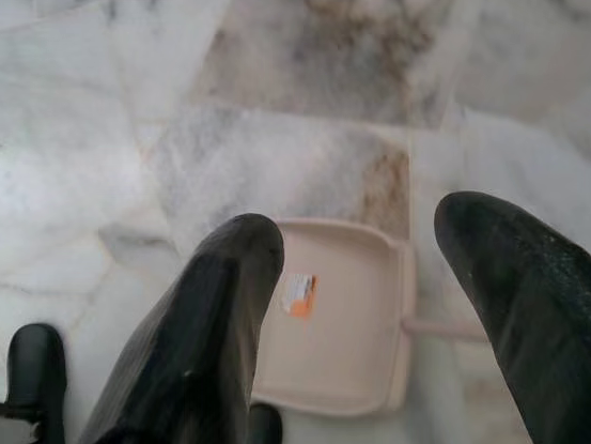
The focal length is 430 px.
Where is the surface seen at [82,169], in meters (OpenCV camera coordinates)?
(-0.330, -0.081, 0.677)

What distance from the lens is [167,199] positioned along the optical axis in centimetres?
67.5

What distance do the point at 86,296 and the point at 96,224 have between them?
4.28 inches

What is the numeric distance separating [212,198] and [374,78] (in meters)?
0.35

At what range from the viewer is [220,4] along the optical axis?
75.2 centimetres

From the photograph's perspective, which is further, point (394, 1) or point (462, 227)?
point (394, 1)

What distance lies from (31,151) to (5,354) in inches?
11.93

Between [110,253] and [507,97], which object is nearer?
[110,253]

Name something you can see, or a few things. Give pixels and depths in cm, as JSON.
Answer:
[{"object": "cream dustpan", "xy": [341, 324], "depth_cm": 63.4}]

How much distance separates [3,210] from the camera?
25.92 inches

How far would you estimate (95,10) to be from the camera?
73.2cm

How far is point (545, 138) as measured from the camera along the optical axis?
2.545 feet

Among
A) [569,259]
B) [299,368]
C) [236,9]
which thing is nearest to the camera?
[569,259]

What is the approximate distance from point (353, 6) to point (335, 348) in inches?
23.34

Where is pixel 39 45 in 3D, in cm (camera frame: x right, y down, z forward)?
(-41.9, -28.9, 71.3)

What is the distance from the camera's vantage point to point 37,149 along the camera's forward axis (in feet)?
2.23

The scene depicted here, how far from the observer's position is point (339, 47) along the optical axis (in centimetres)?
75.1

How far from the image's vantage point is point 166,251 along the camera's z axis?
65.8 cm
